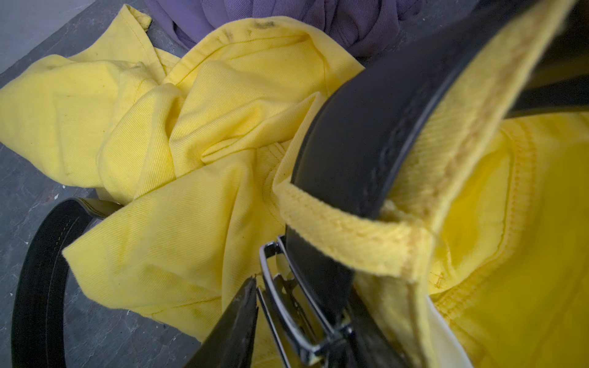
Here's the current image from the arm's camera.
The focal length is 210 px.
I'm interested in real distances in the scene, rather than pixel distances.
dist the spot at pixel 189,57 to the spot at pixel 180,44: 75 mm
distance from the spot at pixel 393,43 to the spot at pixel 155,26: 336 mm
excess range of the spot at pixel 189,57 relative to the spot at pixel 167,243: 80 mm
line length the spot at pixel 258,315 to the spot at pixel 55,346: 296 mm
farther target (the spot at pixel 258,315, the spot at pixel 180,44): the spot at pixel 180,44
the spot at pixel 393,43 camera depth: 239 mm
